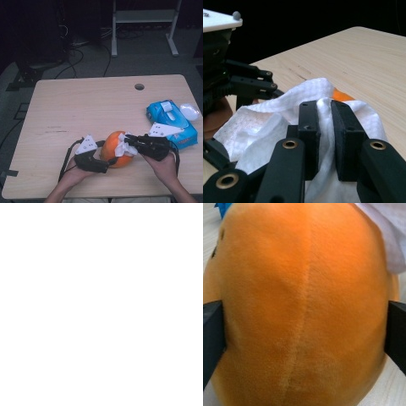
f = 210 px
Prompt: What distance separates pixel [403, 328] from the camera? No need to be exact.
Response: 87 millimeters

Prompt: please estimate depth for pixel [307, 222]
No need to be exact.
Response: 71 millimeters

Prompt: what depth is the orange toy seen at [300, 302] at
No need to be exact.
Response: 70 millimeters

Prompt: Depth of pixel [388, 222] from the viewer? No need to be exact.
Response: 82 millimeters

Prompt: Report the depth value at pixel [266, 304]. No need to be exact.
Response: 71 millimeters

